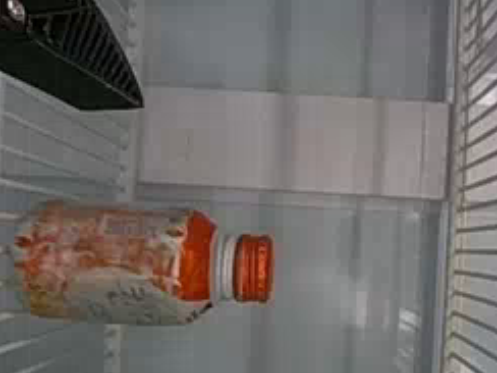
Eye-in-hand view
If I pad the canvas so the orange-capped bottle at (115, 265) ends up centred, which side needs no padding, left or right?

right

Claim one: the orange cap at (253, 261) sits left of the orange-capped bottle at (115, 265). Claim two: the orange cap at (253, 261) sits right of the orange-capped bottle at (115, 265). Which claim is true, the first claim or the second claim?

the second claim

Held at the same distance in front of a wrist camera, which would block more of the view, the orange-capped bottle at (115, 265) or the orange cap at (253, 261)?

the orange-capped bottle

